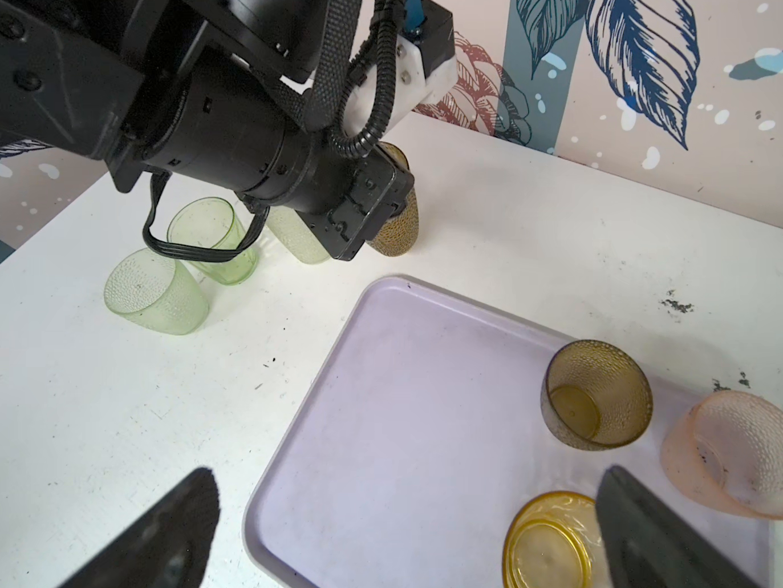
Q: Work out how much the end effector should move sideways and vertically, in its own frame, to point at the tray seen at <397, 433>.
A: Left 8 mm; down 204 mm
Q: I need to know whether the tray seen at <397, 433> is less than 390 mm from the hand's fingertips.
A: Yes
